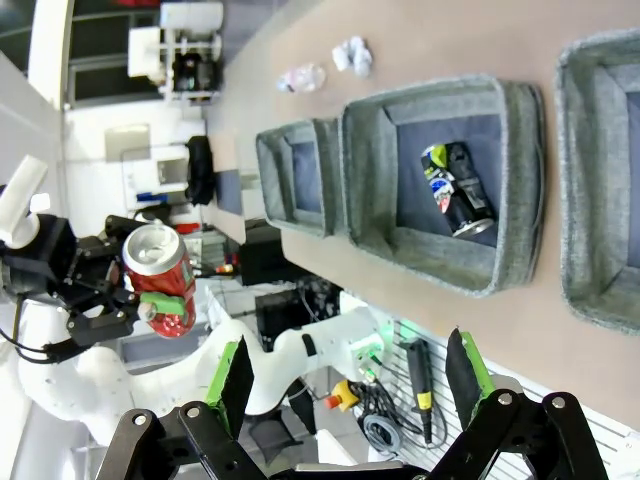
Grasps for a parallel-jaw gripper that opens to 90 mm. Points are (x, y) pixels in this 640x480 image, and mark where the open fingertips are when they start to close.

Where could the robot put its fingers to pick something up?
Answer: [[455, 240], [494, 192]]

